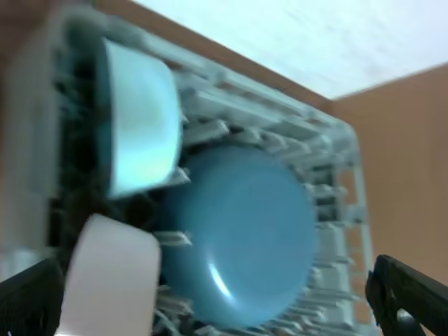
Q: Which direction, right or left, takes the gripper farther from the small light-blue bowl @ (138,119)?
A: Right.
Q: Looking from the gripper camera, is the white vessel or the large dark-blue bowl @ (237,240) the one closer to the fingertips?
A: The white vessel.
Q: Would getting the large dark-blue bowl @ (237,240) to the small light-blue bowl @ (138,119) involve moving it closer to the camera or farther from the camera?
A: Closer.
